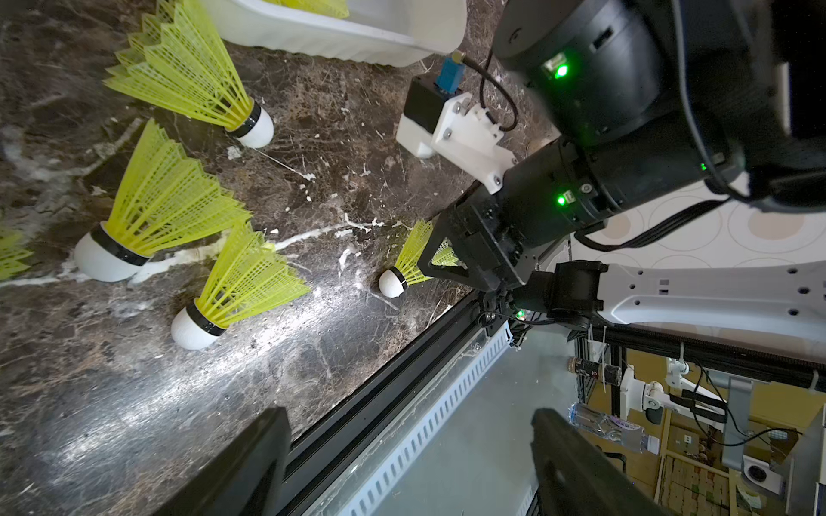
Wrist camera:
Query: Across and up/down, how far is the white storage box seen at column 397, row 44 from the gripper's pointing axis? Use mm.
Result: Left: 8 millimeters / up: 125 millimeters.
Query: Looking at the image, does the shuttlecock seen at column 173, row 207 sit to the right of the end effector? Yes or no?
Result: No.
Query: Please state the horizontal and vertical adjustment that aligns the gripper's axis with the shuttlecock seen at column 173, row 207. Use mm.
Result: Left: 119 millimeters / up: 43 millimeters.
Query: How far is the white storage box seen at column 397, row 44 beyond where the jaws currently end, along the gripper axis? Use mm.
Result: About 206 millimeters.
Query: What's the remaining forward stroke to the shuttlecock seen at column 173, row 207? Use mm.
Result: About 79 millimeters.
